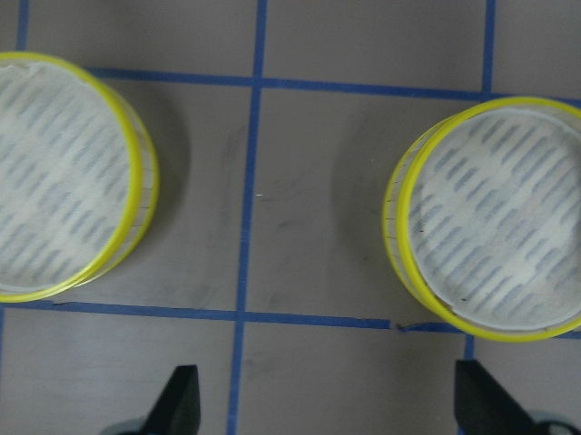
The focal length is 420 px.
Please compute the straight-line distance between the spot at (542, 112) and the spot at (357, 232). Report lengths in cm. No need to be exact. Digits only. 19
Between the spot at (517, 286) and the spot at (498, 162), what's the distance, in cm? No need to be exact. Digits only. 11
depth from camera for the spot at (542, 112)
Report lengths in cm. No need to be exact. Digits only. 36
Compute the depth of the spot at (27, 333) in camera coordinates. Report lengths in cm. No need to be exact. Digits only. 38
